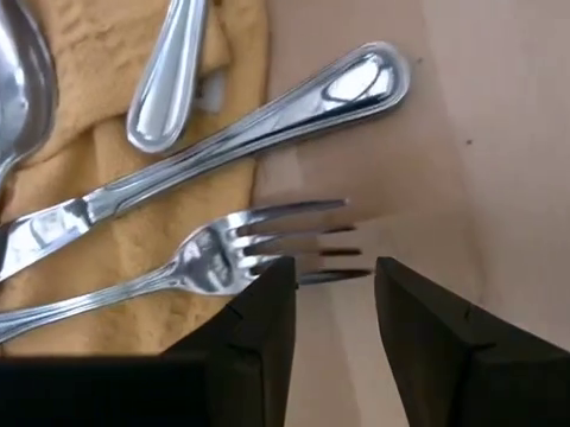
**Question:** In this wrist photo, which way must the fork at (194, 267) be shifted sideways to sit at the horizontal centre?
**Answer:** Right.

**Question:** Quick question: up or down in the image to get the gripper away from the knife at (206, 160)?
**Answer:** Down.

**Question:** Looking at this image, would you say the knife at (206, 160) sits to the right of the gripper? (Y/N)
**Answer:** N.

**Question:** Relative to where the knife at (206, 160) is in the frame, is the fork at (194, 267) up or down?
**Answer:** Down.

